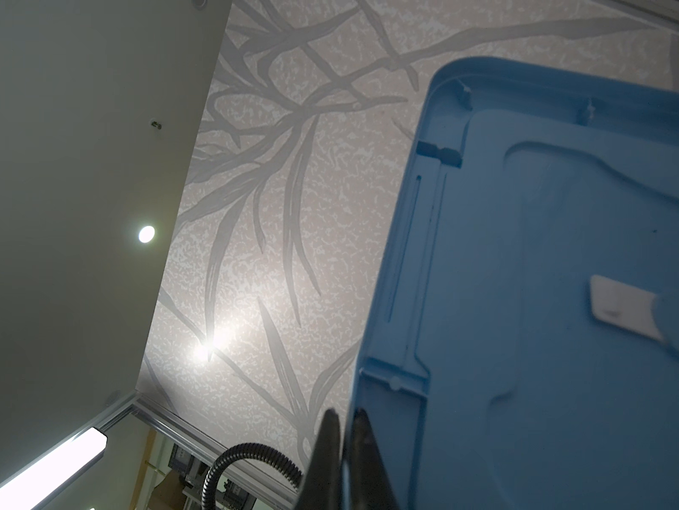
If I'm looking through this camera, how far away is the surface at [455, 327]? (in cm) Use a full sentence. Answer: The distance between the lens and the surface at [455, 327] is 11.7 centimeters.
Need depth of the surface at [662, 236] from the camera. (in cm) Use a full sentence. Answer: The distance from the camera to the surface at [662, 236] comes out to 13.1 centimeters.
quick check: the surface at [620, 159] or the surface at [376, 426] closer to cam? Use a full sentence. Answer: Of the surface at [620, 159] and the surface at [376, 426], the lower depth value goes to the surface at [376, 426].
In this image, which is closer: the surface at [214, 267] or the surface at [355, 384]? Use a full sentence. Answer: Comparing how far the surface at [214, 267] and the surface at [355, 384] are from the camera, the nearer is the surface at [355, 384].
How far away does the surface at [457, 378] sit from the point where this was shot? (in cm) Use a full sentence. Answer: The z-distance from the camera to the surface at [457, 378] is 10.6 centimeters.
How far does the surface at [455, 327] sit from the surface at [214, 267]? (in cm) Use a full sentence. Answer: The vector from the surface at [214, 267] to the surface at [455, 327] has a length of 59.2 centimeters.
